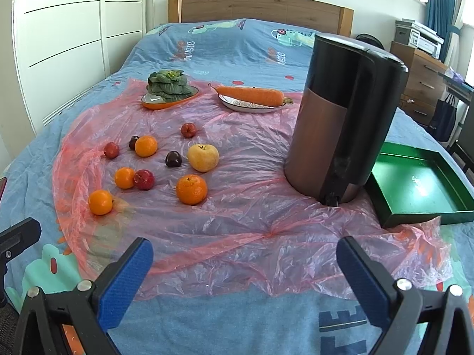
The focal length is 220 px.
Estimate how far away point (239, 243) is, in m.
0.254
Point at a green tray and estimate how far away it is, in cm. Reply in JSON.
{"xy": [412, 186], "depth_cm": 35.3}
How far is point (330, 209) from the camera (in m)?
0.291
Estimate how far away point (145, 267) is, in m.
0.095
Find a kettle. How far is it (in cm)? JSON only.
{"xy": [356, 82], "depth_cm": 20.5}
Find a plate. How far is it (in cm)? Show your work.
Position in the image: (236, 105)
Opposite edges: (221, 101), (274, 110)
Span in the image = √((274 − 221)² + (110 − 101)²) = 54 px
Real span ≈ 14.0 cm
Distance = focal length × real span ÷ span in the image = 220 × 14.0 ÷ 54 = 57.0 cm
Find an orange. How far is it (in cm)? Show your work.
Position in the image: (191, 189)
Opposite edges: (176, 190), (207, 190)
Span in the image = 207 − 176 = 31 px
Real span ≈ 4.6 cm
Distance = focal length × real span ÷ span in the image = 220 × 4.6 ÷ 31 = 32.6 cm
